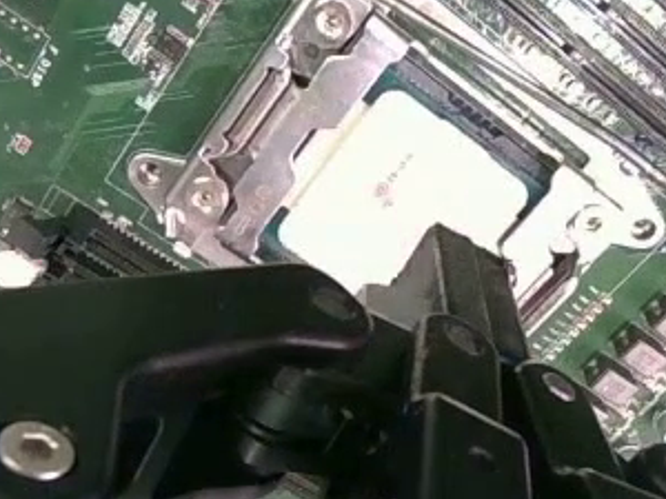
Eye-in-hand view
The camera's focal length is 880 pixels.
Looking at pixel (553, 111) and pixel (347, 438), what sits nearer the lens is pixel (347, 438).
In this image, the depth of pixel (374, 238) is roughly 19 centimeters.
Of pixel (354, 80) and pixel (236, 362), the one sitting further away is pixel (354, 80).
From the lens, pixel (445, 400) is about 10 centimeters away.
The direct distance between pixel (347, 438) and pixel (236, 362) works out to 2 centimeters.
Seen from the camera, pixel (493, 464) lies at a depth of 9 centimeters.
